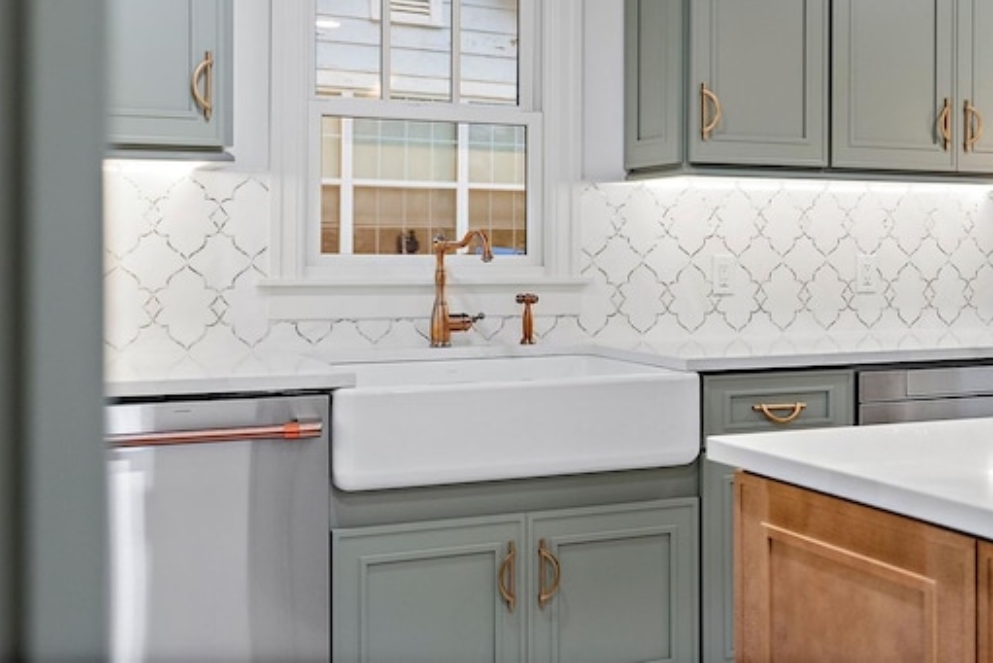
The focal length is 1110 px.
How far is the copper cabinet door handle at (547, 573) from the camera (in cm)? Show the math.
Endpoints: (542, 538), (542, 608)
True size: about 16.0 cm
Size in pixels = 608 - 538 = 70 px
Depth = focal length * true size / size in pixels = 1110 * 16.0 / 70 = 253.7 cm
